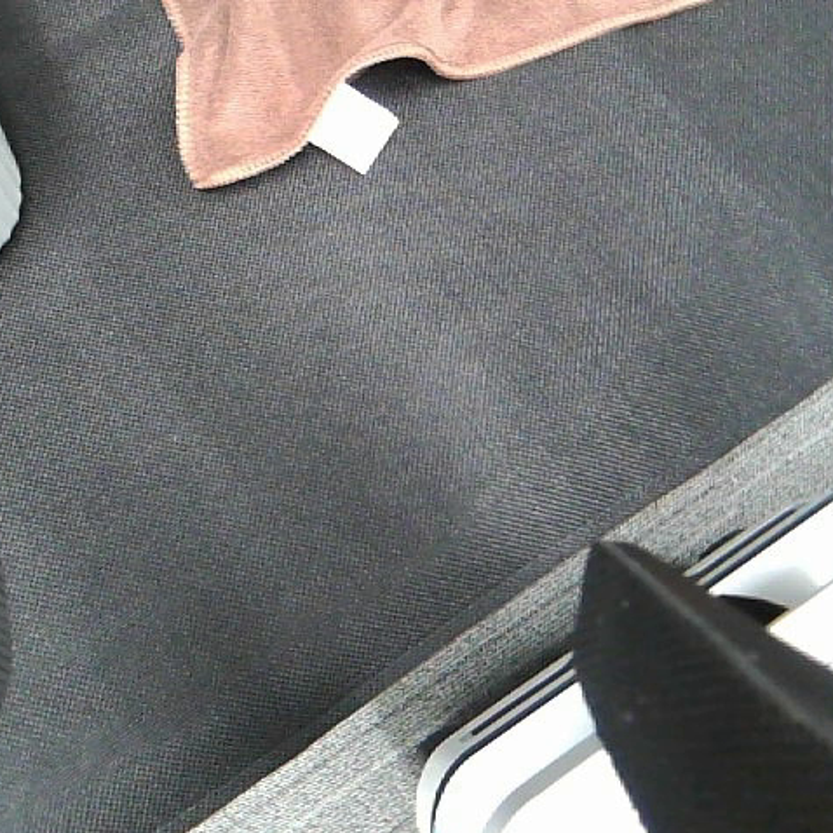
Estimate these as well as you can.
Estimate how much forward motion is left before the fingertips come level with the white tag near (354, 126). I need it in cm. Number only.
26.4
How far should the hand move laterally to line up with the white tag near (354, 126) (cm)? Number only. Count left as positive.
-3.0
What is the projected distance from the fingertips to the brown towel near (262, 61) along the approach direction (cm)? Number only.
28.2
